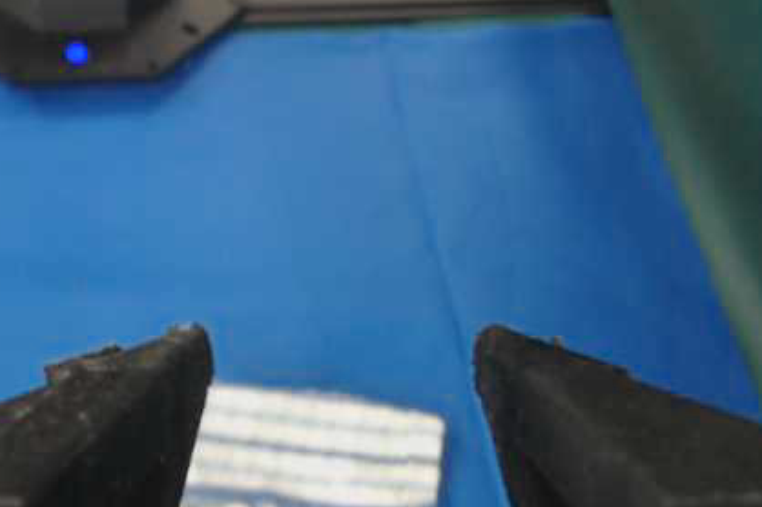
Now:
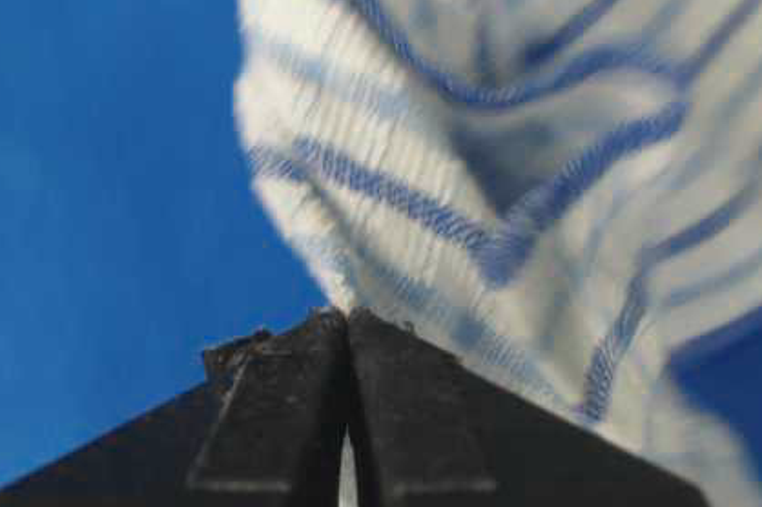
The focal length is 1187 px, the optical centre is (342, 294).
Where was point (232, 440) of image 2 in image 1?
on the gripper
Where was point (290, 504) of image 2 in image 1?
on the gripper
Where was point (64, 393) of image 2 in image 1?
out of view
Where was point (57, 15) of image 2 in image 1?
out of view
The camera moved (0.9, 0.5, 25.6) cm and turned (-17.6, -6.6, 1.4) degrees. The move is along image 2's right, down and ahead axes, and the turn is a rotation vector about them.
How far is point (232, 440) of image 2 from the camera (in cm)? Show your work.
In image 1: it moves with the camera, so can't triangulate
Depth by eye ≈ 10.2 cm
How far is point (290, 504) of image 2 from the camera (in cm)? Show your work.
In image 1: it moves with the camera, so can't triangulate
Depth by eye ≈ 9.3 cm
